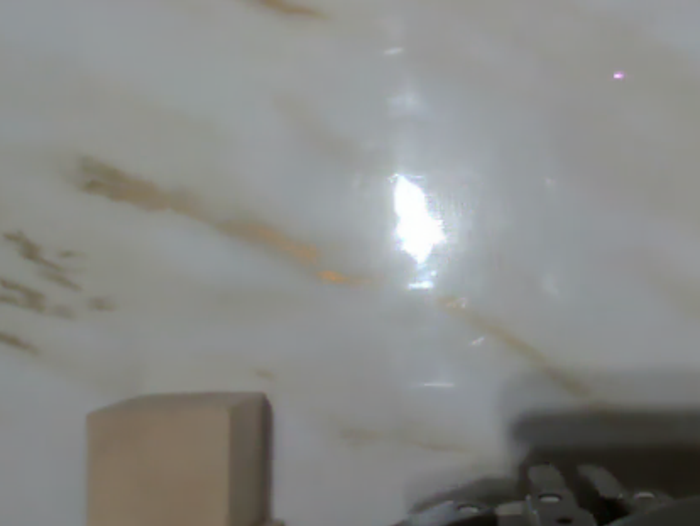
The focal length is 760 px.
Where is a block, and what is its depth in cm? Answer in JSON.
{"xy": [178, 501], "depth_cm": 25.6}
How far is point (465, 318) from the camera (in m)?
0.305
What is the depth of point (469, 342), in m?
0.304
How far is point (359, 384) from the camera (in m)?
0.306
